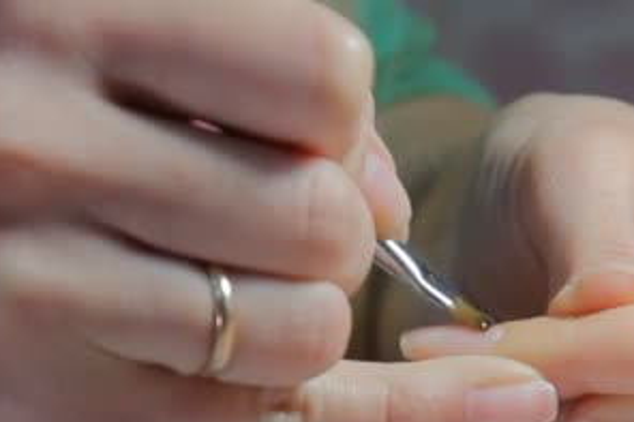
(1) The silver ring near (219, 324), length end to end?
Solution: Approximately 0.7 inches.
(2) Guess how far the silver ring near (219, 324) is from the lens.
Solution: Approximately 15.6 inches.
